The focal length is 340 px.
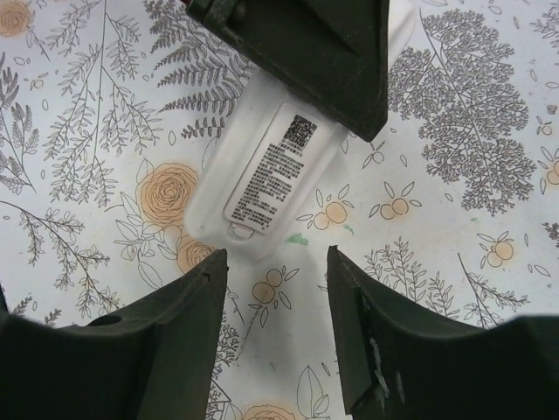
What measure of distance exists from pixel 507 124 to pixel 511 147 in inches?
0.56

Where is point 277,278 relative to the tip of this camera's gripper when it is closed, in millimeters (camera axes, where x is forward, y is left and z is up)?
(43, 0, -17)

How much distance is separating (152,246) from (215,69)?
117 mm

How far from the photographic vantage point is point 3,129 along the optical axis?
220 millimetres

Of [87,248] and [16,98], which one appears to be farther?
[16,98]

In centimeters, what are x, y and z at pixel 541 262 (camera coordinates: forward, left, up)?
(18.5, -14.3, -2.7)

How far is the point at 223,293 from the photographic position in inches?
5.43

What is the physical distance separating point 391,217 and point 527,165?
8.5cm

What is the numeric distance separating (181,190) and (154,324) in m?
0.143

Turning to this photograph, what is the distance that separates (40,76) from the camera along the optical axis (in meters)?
0.225

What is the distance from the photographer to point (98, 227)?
8.02 inches

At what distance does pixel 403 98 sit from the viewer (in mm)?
208

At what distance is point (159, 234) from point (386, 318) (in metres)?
0.157

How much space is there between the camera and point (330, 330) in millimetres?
186

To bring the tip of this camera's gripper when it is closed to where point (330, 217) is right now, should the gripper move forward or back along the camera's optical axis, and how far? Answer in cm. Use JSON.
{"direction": "forward", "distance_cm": 4.8}

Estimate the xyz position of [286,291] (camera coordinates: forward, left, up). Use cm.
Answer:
(19.1, -0.3, -4.3)

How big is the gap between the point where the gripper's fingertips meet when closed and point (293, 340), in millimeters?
62

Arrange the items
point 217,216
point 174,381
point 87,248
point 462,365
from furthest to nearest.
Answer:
point 87,248 > point 217,216 > point 174,381 > point 462,365

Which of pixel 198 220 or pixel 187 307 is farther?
pixel 198 220

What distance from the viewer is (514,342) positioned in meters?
0.035

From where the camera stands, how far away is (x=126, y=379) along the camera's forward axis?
56 mm

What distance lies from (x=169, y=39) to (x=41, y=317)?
18.8 centimetres

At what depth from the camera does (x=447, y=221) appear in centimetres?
19.3

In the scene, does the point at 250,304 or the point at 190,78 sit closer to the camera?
the point at 250,304

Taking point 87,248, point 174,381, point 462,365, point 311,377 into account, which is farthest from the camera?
point 87,248

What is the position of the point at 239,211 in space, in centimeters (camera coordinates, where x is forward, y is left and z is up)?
(15.0, 1.7, 0.1)

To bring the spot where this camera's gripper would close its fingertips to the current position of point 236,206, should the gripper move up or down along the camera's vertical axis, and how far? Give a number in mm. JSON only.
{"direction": "up", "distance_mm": 22}
